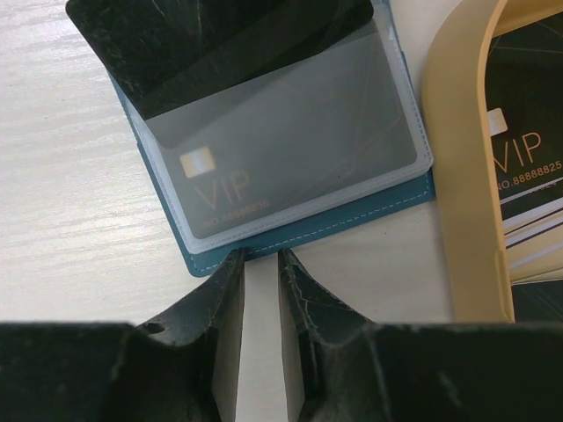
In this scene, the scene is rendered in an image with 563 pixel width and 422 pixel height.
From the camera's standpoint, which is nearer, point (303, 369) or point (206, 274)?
point (303, 369)

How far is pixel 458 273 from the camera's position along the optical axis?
0.489 ft

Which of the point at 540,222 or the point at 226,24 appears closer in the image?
the point at 226,24

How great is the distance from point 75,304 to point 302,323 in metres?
0.116

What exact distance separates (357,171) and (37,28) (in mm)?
123

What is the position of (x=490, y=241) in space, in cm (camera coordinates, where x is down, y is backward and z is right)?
(0.9, -12.0, 6.5)

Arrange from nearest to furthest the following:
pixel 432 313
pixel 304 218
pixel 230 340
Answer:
pixel 230 340
pixel 304 218
pixel 432 313

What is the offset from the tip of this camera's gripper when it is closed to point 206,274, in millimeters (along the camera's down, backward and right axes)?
(8, -1, -22)

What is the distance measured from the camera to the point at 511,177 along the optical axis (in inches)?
5.32

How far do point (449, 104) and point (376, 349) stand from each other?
108mm

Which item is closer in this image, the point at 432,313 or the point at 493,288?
the point at 493,288

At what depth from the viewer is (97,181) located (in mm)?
141

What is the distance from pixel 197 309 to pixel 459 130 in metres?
0.094

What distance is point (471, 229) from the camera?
129 millimetres

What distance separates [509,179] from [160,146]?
0.399 ft

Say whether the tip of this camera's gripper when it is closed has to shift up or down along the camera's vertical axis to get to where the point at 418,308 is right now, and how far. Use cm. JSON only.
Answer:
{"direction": "down", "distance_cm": 2.5}

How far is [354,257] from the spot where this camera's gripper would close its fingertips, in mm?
40

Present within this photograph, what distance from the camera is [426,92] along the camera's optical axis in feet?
0.448

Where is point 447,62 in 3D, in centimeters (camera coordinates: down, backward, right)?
(-4.6, -12.1, 5.2)

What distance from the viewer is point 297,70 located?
0.128m

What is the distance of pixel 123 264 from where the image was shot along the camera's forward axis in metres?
0.149

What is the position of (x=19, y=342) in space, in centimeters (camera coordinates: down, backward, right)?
(1.2, -3.2, -2.3)

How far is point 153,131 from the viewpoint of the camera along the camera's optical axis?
0.128 m

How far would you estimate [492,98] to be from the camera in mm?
133

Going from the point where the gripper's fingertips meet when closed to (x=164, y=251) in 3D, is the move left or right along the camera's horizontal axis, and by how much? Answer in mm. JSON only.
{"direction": "left", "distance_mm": 38}

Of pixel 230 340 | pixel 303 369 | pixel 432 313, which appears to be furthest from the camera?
pixel 432 313

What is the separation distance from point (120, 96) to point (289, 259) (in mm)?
82
